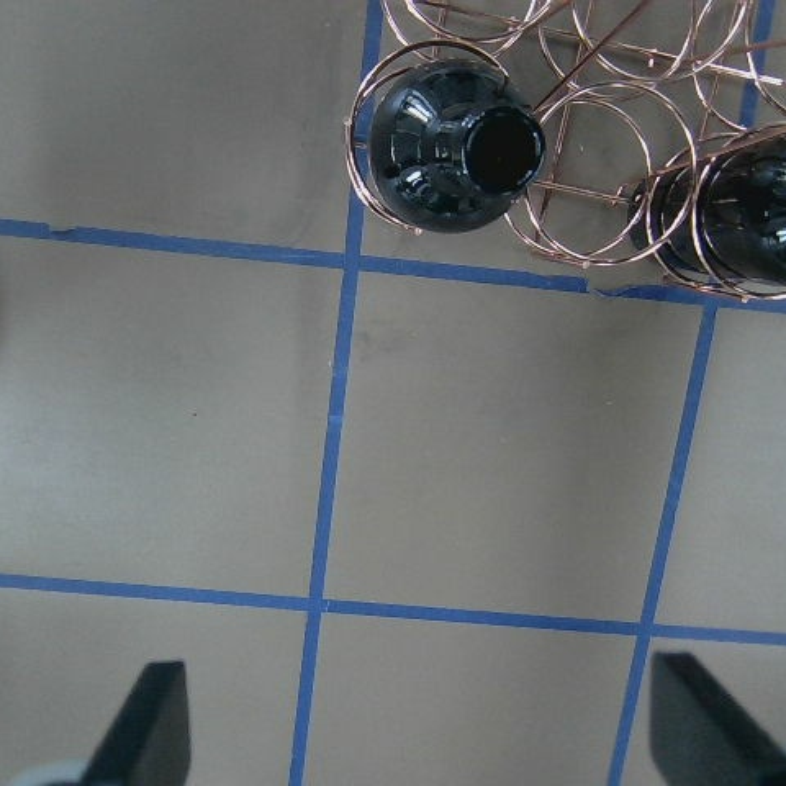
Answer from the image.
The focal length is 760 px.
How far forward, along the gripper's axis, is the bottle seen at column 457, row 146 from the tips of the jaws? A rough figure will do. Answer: 9cm
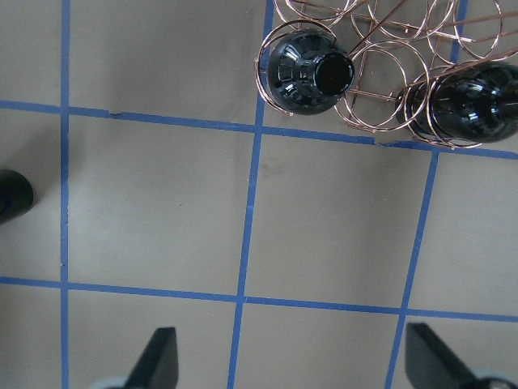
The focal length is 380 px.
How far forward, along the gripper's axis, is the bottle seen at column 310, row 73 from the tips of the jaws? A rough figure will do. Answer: 9cm
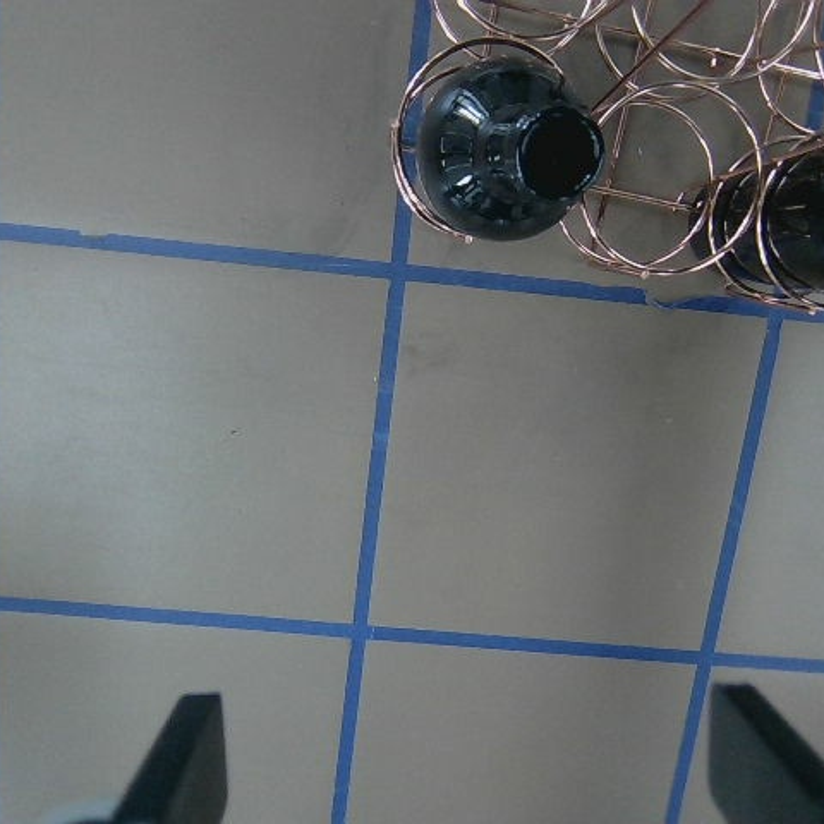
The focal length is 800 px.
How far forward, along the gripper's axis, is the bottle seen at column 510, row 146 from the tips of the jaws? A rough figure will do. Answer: 9cm
